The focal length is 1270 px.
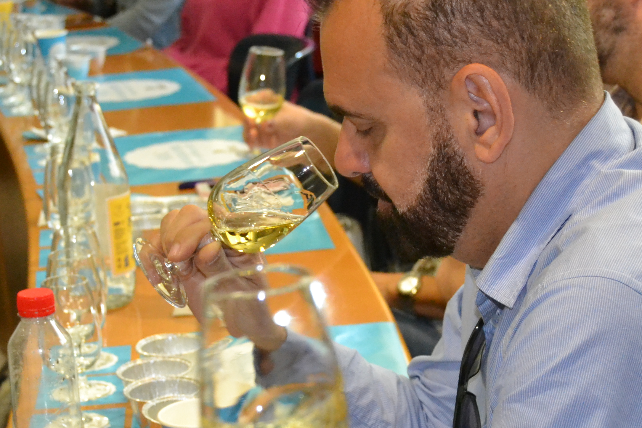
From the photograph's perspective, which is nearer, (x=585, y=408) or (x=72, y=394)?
(x=585, y=408)

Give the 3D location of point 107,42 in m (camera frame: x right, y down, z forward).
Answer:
(-0.73, -0.58, 4.37)

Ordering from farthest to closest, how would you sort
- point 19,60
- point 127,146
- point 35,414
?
point 19,60, point 127,146, point 35,414

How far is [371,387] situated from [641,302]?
541 millimetres

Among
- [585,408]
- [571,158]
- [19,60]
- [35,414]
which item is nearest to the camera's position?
[585,408]

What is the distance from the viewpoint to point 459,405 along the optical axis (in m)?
1.50

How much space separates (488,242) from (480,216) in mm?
49

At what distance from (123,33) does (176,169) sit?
1.83 m

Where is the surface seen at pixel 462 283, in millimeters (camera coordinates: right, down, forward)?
(271, 134, 2420)

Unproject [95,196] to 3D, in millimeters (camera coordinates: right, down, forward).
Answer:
(-417, -31, 2356)

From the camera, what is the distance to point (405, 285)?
9.88 ft

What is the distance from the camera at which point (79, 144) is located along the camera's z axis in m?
2.49

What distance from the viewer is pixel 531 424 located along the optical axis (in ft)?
3.65

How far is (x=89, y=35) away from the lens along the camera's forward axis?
4532 mm

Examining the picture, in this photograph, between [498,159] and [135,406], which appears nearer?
[498,159]

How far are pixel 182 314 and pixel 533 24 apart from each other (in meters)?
0.96

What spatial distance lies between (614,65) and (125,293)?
1.05 m

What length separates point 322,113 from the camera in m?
4.02

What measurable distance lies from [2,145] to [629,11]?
1.61 metres

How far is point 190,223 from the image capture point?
5.63ft

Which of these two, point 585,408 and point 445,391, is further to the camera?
point 445,391

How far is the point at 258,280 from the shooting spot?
983 millimetres

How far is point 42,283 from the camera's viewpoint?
2.09m
